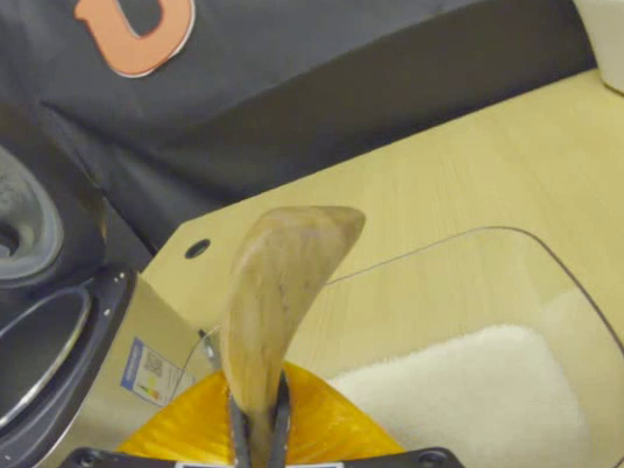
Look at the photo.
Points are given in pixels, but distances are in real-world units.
Operator: Estimate the distance that separates point (557, 245) and point (488, 190). Tell me briefly.
Robot: About 0.133 m.
Operator: Estimate the distance that separates point (130, 243) and point (186, 424). Tell me briefly.
Robot: About 1.070 m.
Operator: Estimate the distance that separates point (245, 113) and point (232, 190). Tell me briefly.
Robot: About 0.212 m.
Operator: Depth ordering question: point (130, 243) in front of point (232, 190) relative to the camera?
Robot: No.
Operator: depth from camera for point (488, 190)
Answer in a sentence.
Robot: It's 0.403 m away.
Operator: Where along the depth axis is point (557, 245), counting from the camera? Tell me briefly.
Robot: 0.289 m or so.
Operator: Is point (245, 113) less than 1.1 m away from where the picture was taken?
Robot: Yes.
Operator: Estimate the distance from the camera to point (369, 458). Answer in a sentence.
Robot: I'd estimate 0.075 m.
